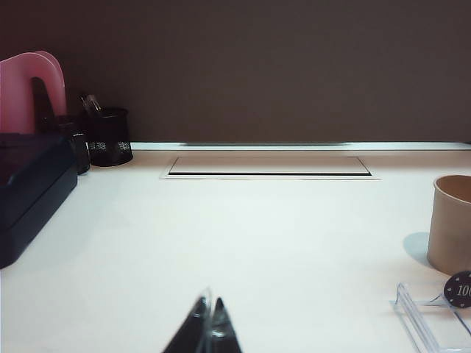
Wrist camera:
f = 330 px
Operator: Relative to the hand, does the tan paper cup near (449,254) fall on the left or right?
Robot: Right.
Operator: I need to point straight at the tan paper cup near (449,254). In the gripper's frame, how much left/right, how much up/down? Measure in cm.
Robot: Right: 22 cm / down: 16 cm.
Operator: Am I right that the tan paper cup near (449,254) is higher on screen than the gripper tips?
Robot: Yes.
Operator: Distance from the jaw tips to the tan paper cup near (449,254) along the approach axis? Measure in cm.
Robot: 20 cm.
